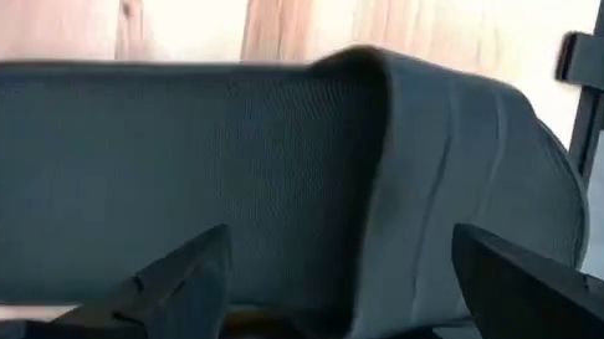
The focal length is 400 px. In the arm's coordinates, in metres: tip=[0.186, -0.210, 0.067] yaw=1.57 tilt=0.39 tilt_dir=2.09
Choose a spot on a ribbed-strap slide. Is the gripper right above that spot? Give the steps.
Ribbed-strap slide: at (280, 190)
Spot straight below the gripper: (284, 193)
Error right in the picture ≈ -0.001 m
Error up in the picture ≈ 0.001 m
Picture right, in the arm's axes = (cos(yaw), sin(yaw)) = (cos(1.57), sin(1.57)) = (0.001, 1.000)
Picture up, in the arm's axes = (-sin(yaw), cos(yaw)) = (-1.000, 0.001)
Move = error right * picture right + error up * picture up = -0.001 * (0.001, 1.000) + 0.001 * (-1.000, 0.001) = (-0.001, -0.001) m
Goal = tip + move = (0.186, -0.210) + (-0.001, -0.001) = (0.185, -0.211) m
Length of the move = sqrt((-0.001)^2 + (-0.001)^2) = 0.001 m
Lined up (within 0.02 m)? 0.001 < 0.02, so yes
